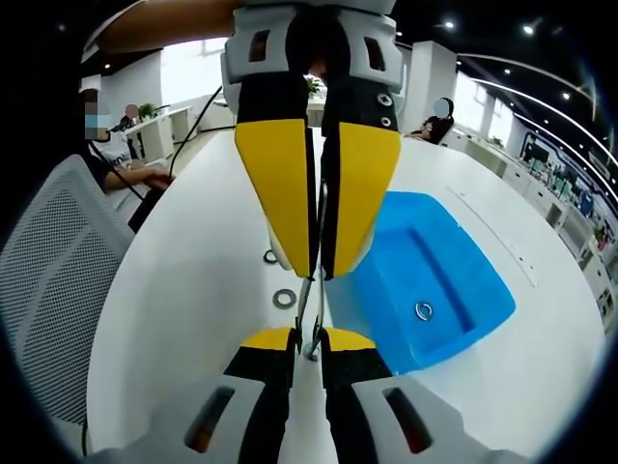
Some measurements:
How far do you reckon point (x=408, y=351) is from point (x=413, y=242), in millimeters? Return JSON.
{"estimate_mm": 163}

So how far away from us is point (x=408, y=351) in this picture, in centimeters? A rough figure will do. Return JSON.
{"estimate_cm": 9}

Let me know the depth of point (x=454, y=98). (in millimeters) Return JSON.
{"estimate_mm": 2835}

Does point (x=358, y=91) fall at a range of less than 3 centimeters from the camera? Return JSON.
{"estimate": false}

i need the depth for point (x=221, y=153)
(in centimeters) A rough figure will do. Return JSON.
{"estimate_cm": 43}

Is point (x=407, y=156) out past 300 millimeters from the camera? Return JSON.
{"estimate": true}

